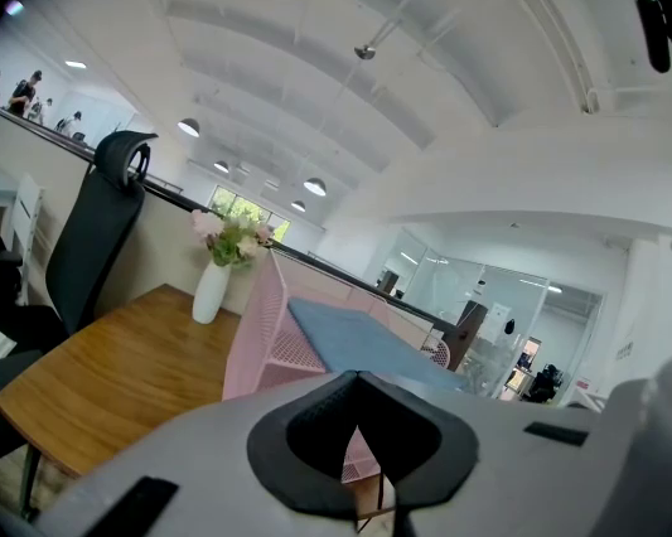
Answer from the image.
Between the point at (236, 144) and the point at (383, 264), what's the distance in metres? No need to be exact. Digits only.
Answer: 5.3
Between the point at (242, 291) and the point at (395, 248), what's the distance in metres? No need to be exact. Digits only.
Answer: 3.7
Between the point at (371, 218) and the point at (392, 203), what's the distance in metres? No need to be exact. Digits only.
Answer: 0.6
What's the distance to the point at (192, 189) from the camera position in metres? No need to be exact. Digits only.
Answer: 5.0
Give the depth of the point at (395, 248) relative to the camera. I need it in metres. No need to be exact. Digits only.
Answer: 3.9
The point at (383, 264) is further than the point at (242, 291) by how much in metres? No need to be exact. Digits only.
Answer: 3.0
